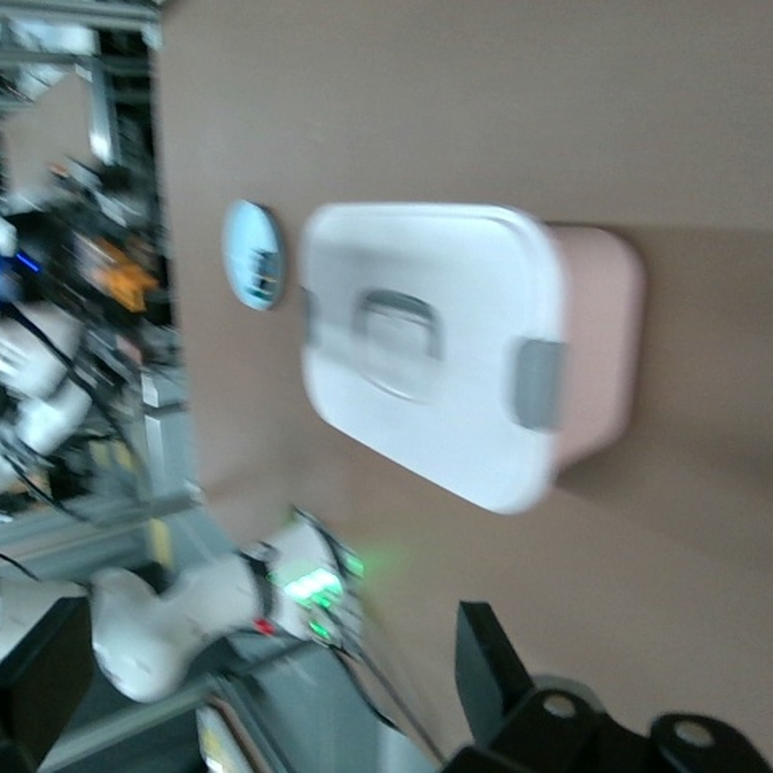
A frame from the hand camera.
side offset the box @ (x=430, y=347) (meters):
right: 0.106
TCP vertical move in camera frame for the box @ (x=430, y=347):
up
